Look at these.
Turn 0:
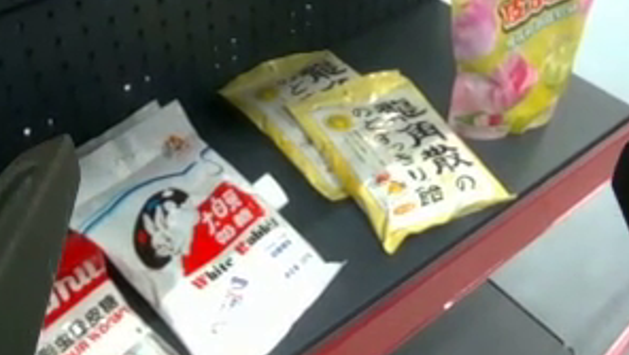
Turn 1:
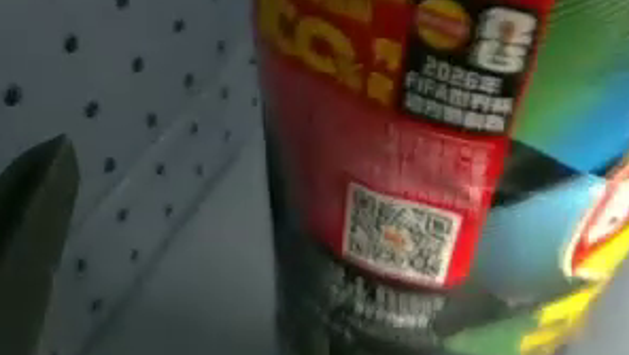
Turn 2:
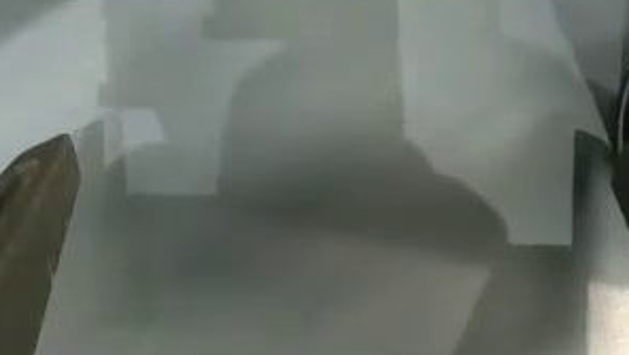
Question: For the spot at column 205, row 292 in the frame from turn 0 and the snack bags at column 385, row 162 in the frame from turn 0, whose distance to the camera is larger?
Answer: That's the snack bags at column 385, row 162 in the frame from turn 0.

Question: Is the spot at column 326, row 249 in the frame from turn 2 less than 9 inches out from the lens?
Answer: Yes.

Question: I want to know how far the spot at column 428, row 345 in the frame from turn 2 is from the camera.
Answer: That's 5.3 inches.

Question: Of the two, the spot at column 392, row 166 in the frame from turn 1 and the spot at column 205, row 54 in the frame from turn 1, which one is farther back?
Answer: Farther: the spot at column 205, row 54 in the frame from turn 1

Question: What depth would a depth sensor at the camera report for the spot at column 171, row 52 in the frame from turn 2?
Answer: About 6.0 inches.

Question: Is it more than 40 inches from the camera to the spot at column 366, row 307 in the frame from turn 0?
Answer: No.

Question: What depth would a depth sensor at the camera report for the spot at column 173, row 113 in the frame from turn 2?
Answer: Roughly 5.8 inches.

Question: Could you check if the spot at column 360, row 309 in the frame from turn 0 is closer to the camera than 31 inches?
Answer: Yes.

